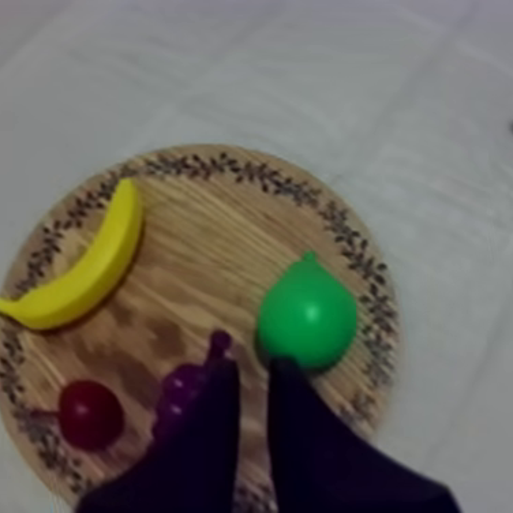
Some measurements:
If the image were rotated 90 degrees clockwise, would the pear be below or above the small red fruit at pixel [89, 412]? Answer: below
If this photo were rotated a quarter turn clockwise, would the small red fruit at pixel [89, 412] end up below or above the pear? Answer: above
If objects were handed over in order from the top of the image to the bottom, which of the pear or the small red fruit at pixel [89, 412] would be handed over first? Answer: the pear
